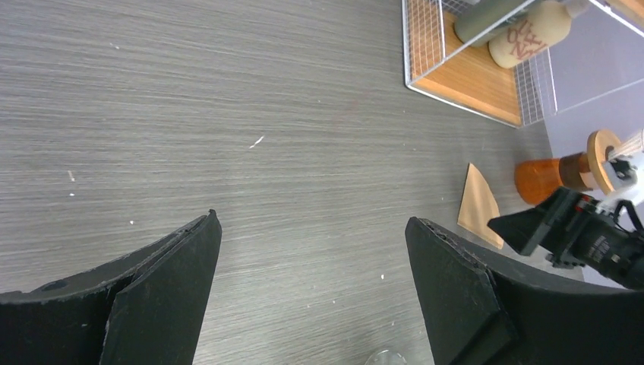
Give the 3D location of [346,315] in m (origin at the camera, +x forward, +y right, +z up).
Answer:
(0.405, 0.031, -0.163)

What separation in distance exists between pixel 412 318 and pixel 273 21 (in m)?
0.45

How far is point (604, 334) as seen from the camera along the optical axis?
5.1 cm

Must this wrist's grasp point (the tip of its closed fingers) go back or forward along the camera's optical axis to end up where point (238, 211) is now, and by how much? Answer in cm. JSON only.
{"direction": "forward", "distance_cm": 22.0}

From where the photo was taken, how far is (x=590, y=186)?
53.7 centimetres

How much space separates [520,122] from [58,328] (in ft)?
2.52

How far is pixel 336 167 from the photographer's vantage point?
44.4 centimetres

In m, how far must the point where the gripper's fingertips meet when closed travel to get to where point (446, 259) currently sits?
0.06

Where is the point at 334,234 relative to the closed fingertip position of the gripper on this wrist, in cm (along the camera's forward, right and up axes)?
(27.1, 1.9, -4.7)

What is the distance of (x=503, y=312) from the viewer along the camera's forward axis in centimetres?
7.3

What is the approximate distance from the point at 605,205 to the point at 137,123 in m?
0.55

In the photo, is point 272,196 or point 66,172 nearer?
point 66,172

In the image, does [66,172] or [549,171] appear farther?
[549,171]

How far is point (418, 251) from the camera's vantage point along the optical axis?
133 millimetres

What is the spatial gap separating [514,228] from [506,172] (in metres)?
0.21

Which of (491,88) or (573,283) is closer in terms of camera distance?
(573,283)

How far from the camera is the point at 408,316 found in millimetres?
448

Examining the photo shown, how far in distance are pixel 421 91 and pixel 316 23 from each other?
20.6cm

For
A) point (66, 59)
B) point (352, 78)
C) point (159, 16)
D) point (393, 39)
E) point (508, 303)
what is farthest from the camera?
point (393, 39)

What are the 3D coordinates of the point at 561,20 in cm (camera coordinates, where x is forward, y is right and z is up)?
(56.8, 42.0, 28.5)

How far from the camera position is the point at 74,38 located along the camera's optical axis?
0.33 m

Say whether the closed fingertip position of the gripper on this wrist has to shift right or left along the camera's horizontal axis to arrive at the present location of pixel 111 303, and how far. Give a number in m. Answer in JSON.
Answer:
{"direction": "left", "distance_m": 0.042}

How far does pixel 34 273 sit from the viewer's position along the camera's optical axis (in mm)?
276

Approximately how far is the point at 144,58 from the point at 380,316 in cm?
41.8

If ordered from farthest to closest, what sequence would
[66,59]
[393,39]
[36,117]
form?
[393,39]
[66,59]
[36,117]

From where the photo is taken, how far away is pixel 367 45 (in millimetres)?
522

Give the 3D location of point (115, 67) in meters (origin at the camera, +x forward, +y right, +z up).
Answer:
(0.340, -0.217, 0.121)
